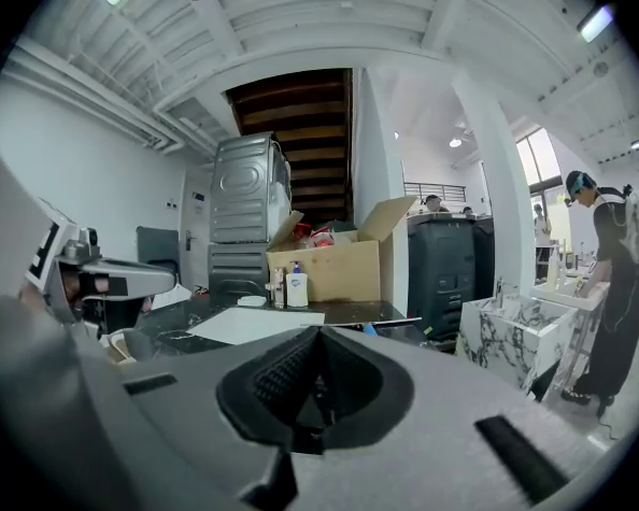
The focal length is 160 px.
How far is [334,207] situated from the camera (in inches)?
100.01

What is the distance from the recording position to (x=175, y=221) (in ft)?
6.457

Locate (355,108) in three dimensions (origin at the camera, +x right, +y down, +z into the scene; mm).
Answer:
(439, -1773, 1500)

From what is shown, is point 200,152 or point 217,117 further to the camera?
point 200,152

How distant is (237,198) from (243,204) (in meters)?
0.075

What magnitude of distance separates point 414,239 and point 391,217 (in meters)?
0.502

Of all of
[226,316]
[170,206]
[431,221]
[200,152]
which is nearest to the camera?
[226,316]

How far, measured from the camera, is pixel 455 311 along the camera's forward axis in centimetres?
94.9

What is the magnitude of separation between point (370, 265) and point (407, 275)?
0.373m

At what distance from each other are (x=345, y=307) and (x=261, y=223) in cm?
75.4

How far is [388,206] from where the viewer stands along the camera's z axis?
2.833ft

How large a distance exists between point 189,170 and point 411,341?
3.442 m

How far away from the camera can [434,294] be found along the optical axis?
97.3cm

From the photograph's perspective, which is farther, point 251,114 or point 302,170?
point 302,170

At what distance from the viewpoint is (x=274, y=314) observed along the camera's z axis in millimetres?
618

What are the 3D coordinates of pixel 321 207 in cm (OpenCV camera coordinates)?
(2.6, -78.5, 254.9)

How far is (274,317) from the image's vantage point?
591 millimetres

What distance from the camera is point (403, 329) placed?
1.454ft

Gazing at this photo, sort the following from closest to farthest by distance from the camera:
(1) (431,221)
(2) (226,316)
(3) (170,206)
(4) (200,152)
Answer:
(2) (226,316) < (1) (431,221) < (3) (170,206) < (4) (200,152)

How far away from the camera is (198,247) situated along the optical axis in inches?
96.79

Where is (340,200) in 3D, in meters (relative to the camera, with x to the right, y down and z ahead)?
(0.341, -0.888, 2.517)

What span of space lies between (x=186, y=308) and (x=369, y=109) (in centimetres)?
184.1

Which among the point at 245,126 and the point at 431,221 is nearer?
the point at 431,221
